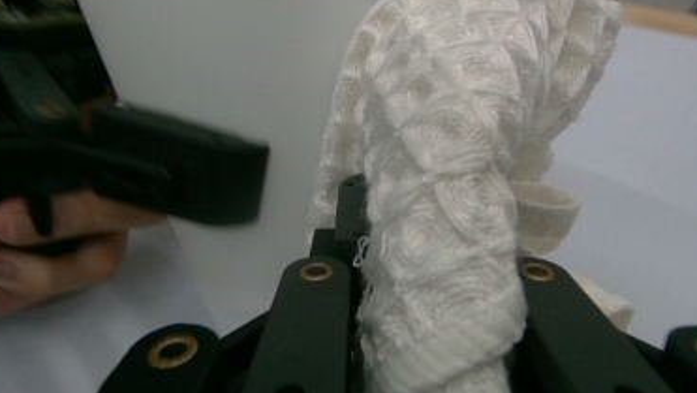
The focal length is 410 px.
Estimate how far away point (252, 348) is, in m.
0.072
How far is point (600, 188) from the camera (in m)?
0.223
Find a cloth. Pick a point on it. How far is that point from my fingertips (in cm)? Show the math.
Where the fingertips would meet: pixel (401, 209), depth ≈ 11.2 cm
Cloth: pixel (451, 205), depth ≈ 6.4 cm
Forward = object depth − fingertip depth = 6.4 − 11.2 = -4.8 cm
Right of the fingertips ≈ 0.4 cm
Down from the fingertips ≈ -0.3 cm
Distance = √(forward² + right² + down²) = √((-4.8)² + 0.4² + (-0.3)²) = 4.8 cm
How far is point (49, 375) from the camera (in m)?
0.184
